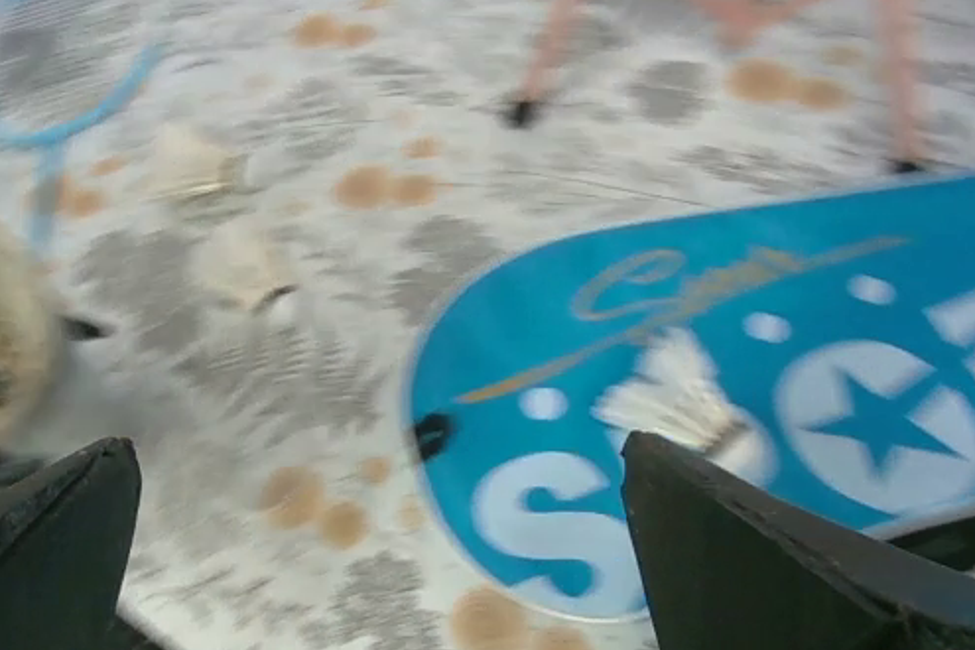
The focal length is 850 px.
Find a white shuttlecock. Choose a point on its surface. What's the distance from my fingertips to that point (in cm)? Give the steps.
Where the fingertips would meet: at (377, 455), depth: about 14.9 cm
White shuttlecock: at (197, 164), depth: about 63.7 cm
Forward = object depth - fingertip depth = 63.7 - 14.9 = 48.8 cm
Right of the fingertips: about -13.7 cm
Down from the fingertips: about -15.7 cm
Total distance = sqrt(forward^2 + right^2 + down^2) = sqrt(48.8^2 + (-13.7)^2 + (-15.7)^2) = 53.1 cm
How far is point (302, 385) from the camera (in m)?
0.571
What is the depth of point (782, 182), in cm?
54.8
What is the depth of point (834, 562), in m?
0.087
